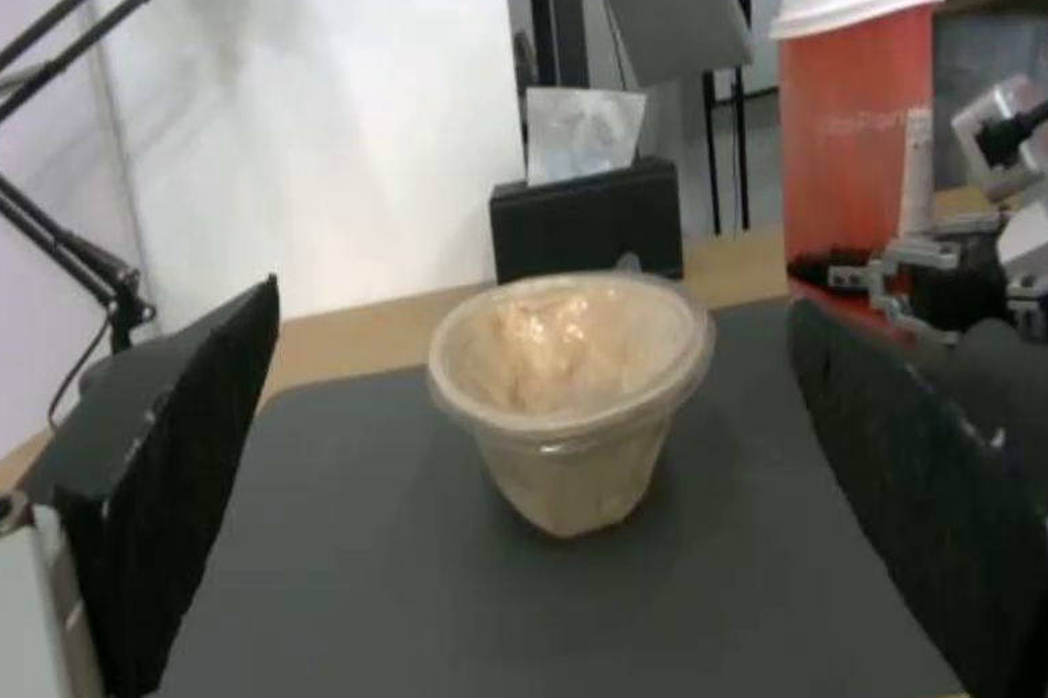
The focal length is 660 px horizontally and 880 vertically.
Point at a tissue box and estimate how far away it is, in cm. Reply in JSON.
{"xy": [577, 224], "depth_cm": 67.7}
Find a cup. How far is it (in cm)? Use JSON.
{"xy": [854, 34], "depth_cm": 35.6}
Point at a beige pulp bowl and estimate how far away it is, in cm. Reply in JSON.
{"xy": [569, 374], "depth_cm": 42.7}
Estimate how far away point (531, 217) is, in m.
0.677
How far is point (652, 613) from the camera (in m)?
0.283
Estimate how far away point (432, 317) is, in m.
0.747
